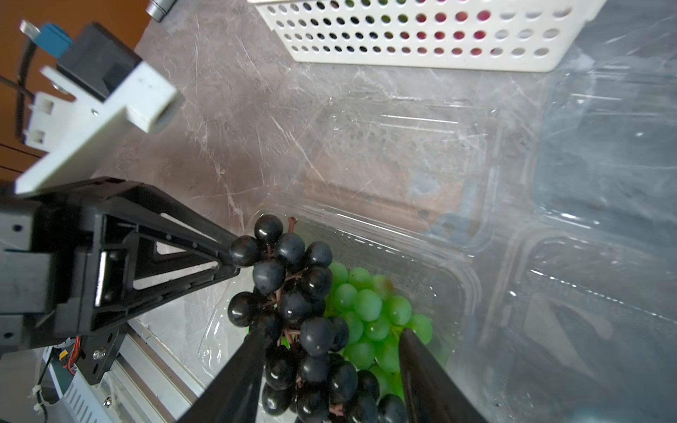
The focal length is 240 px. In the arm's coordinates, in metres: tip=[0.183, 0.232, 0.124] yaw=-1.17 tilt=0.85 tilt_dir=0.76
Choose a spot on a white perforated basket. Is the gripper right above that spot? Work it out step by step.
White perforated basket: pixel (469, 34)
Where the gripper would land: (384, 316)
Error right in the image ≈ 0.088 m
Error up in the image ≈ 0.200 m
Image right, in the arm's axes = (cos(yaw), sin(yaw)) = (cos(-1.17), sin(-1.17)) = (0.390, -0.921)
Image up, in the arm's axes = (-sin(yaw), cos(yaw)) = (0.921, 0.390)
Move = error right × image right + error up × image up = 0.088 × (0.390, -0.921) + 0.200 × (0.921, 0.390) = (0.219, -0.003) m
Target = tip + move = (0.183, 0.232) + (0.219, -0.003) = (0.402, 0.229) m
Length of the move = √(0.219² + (-0.003)²) = 0.219 m
Lined up (within 0.02 m)? 0.219 ≥ 0.02, so no
